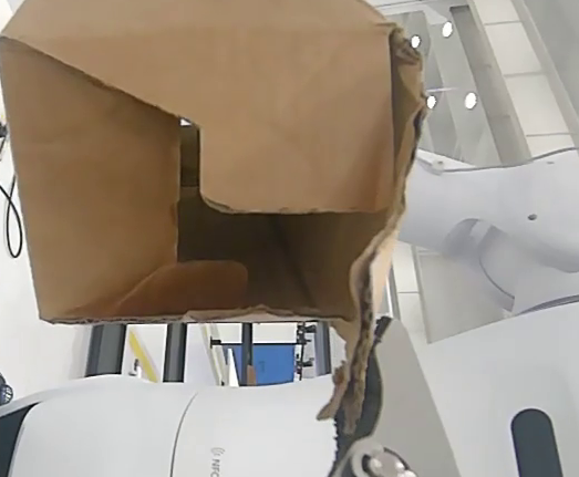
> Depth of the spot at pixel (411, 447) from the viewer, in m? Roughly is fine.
0.10 metres
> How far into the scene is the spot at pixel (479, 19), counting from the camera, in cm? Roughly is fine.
567 centimetres
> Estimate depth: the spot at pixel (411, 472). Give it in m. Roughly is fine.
0.09 metres
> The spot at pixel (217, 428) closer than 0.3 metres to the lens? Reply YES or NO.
NO
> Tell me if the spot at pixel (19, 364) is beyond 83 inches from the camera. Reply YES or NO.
NO
